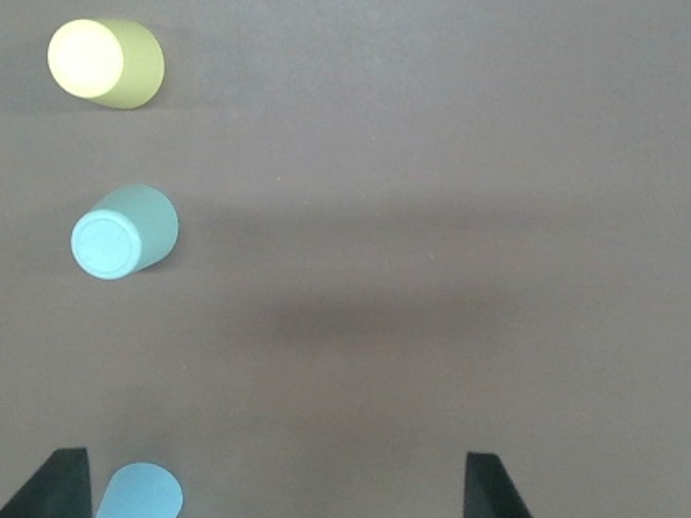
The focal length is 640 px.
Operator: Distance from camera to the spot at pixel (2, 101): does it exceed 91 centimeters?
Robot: no
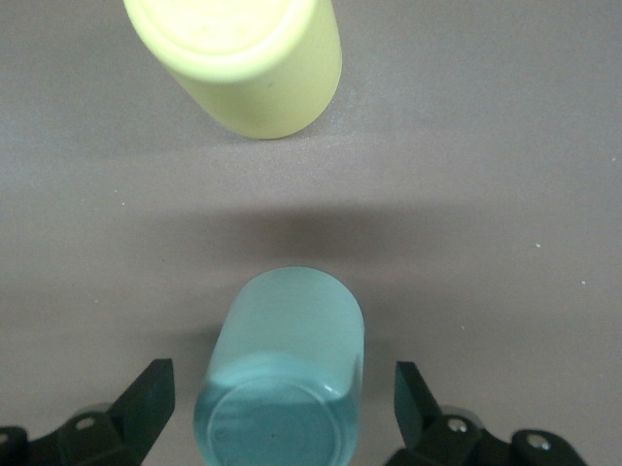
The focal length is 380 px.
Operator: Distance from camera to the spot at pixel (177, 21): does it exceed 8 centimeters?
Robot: yes
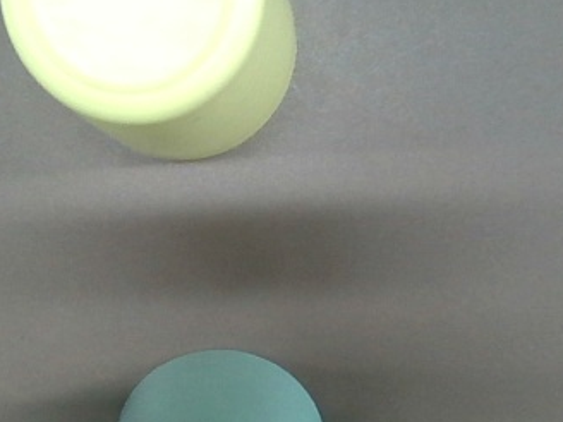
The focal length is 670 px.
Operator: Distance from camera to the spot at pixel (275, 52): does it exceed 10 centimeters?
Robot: yes
